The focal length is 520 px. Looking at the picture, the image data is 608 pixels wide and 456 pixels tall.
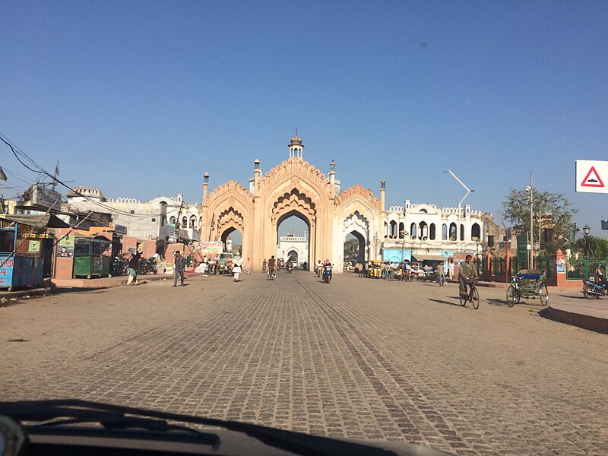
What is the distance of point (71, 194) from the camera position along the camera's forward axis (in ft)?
187

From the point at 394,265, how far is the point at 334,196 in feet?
42.2

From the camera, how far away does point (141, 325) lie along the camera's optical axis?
1038 cm

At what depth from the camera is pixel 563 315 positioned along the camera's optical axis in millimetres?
13758

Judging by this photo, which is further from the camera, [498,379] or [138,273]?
[138,273]

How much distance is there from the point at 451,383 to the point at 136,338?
5253mm

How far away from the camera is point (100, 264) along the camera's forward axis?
26.5 m

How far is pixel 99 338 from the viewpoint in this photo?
8523mm

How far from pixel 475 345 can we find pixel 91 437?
25.9 feet

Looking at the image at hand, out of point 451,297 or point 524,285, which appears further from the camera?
point 451,297

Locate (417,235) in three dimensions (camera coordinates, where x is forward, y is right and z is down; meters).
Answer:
(65.25, 14.30, 0.91)

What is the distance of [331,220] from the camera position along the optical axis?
191ft

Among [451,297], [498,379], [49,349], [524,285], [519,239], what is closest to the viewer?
[498,379]

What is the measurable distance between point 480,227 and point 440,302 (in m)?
50.9

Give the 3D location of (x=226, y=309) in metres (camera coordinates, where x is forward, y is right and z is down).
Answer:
(13.95, -2.08, 2.20)

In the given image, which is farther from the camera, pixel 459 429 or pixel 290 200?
pixel 290 200

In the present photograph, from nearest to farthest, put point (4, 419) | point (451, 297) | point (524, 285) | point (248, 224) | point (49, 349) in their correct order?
point (4, 419), point (49, 349), point (524, 285), point (451, 297), point (248, 224)

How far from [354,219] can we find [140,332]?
172 ft

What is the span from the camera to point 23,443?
5.69 feet

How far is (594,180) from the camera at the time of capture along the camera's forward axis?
15969mm

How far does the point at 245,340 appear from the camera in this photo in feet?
28.5

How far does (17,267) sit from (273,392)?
1438cm

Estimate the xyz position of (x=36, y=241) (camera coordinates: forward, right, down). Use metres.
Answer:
(18.42, -9.52, 0.47)
